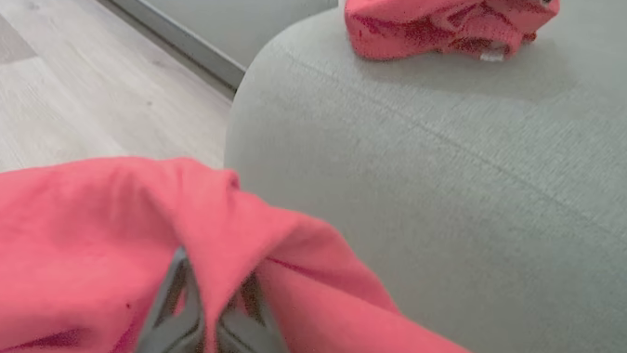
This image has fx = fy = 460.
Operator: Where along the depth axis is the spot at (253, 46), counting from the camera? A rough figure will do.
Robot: ~86 cm.
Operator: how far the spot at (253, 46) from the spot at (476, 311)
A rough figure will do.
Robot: ~63 cm.
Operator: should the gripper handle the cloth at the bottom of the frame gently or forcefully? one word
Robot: Gently
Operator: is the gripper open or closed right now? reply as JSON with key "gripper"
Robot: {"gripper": "closed"}
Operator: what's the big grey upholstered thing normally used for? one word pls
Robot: Sitting
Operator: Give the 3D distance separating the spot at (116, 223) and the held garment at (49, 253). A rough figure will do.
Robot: ~2 cm.
